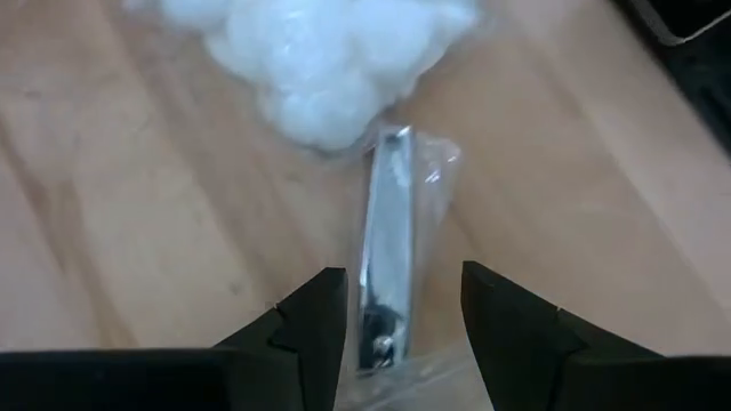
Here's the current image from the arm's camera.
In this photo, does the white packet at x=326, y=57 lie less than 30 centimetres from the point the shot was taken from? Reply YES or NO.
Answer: YES
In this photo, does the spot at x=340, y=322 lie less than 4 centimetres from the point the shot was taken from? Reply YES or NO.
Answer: NO
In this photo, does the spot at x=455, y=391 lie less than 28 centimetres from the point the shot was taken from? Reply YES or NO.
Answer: YES
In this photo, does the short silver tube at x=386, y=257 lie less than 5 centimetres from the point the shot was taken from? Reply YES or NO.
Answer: NO
